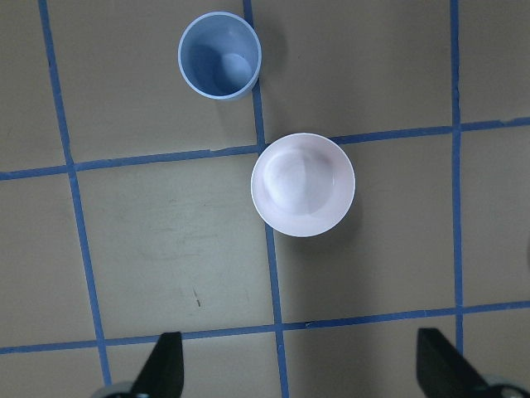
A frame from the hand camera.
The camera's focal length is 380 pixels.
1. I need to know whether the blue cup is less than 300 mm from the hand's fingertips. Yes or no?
no
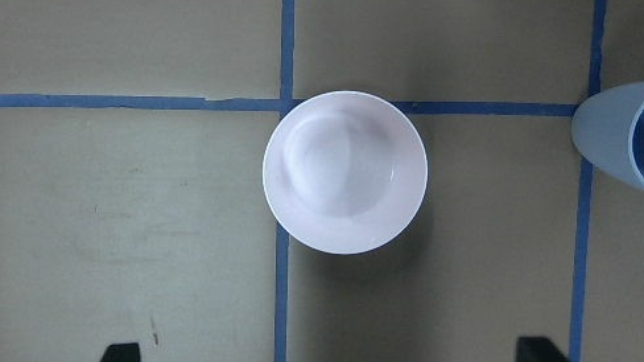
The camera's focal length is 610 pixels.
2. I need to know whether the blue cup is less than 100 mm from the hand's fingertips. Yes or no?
no
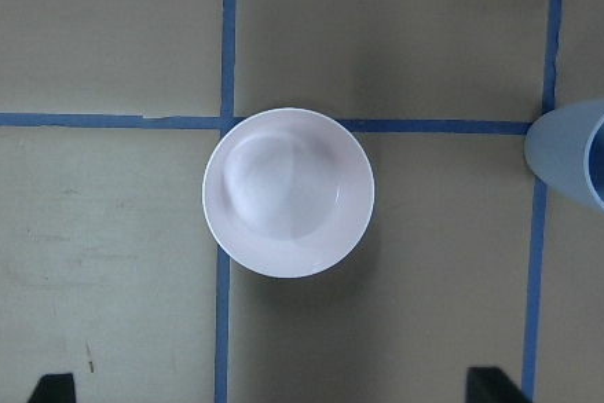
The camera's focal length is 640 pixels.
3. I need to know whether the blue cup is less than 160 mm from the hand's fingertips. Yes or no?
no
